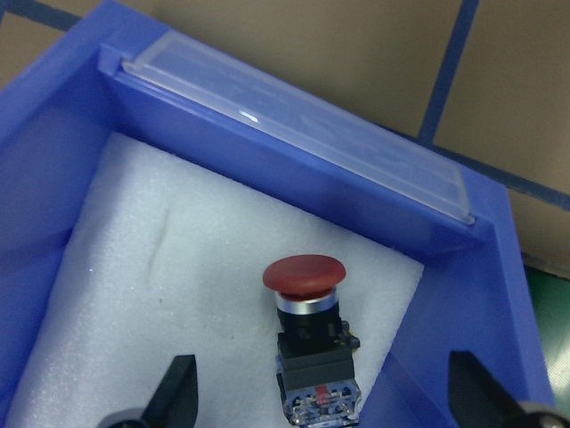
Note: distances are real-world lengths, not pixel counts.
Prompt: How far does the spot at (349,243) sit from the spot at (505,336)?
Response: 8.4 centimetres

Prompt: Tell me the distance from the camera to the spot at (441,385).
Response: 17.1 centimetres

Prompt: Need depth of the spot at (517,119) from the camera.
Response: 24.9 centimetres

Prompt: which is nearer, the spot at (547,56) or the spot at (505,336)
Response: the spot at (505,336)

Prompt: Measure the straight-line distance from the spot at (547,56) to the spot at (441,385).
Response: 20.4 centimetres

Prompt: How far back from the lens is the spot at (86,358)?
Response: 19.5 centimetres

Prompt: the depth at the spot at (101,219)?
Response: 19.4 centimetres

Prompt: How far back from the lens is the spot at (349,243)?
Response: 21.4 centimetres

